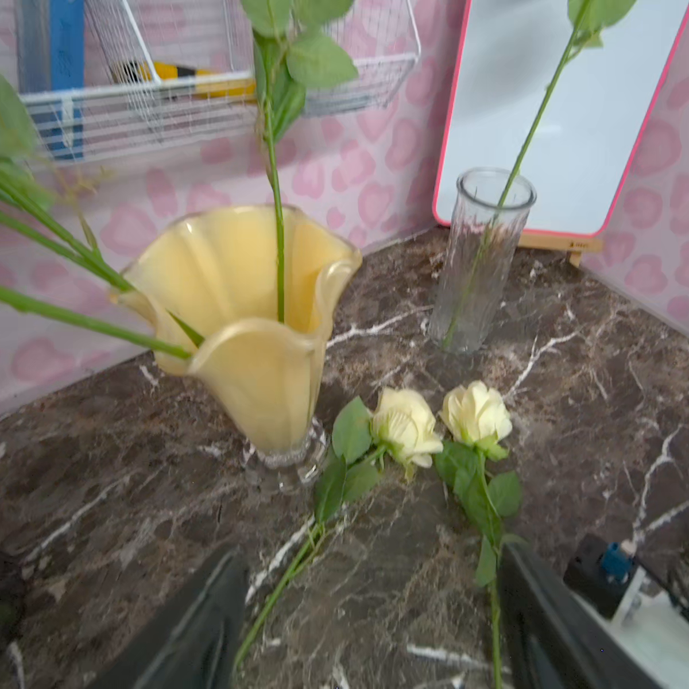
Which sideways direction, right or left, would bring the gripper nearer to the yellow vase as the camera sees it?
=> left
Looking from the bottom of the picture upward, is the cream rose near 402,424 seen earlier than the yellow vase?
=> yes
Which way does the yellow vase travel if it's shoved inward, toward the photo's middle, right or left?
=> right
